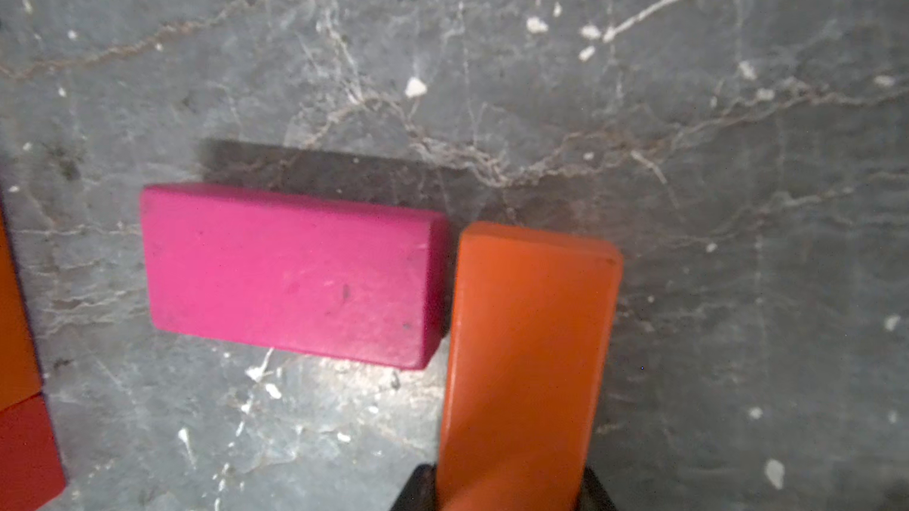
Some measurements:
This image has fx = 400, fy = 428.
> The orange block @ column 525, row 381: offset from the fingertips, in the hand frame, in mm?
Approximately 2 millimetres to the right, 34 millimetres up and 4 millimetres back.
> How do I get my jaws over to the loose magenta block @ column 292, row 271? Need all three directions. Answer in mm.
Roughly 44 millimetres to the left, 49 millimetres up and 7 millimetres forward.
